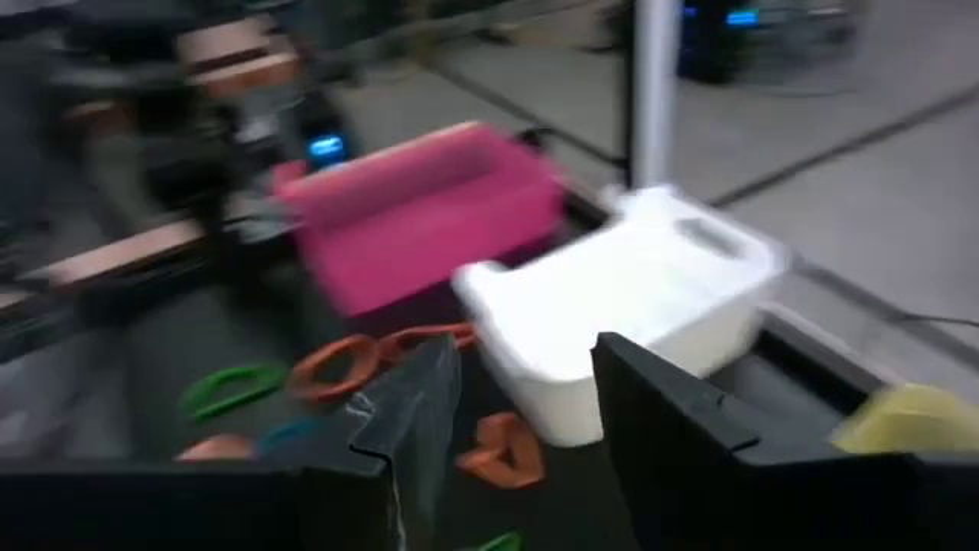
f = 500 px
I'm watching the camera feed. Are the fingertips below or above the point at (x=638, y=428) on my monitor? above
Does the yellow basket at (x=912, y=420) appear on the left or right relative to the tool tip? right
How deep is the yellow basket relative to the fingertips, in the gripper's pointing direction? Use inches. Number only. 4.8
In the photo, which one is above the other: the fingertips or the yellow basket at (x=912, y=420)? the fingertips
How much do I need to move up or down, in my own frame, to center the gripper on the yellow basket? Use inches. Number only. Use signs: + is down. 4.3
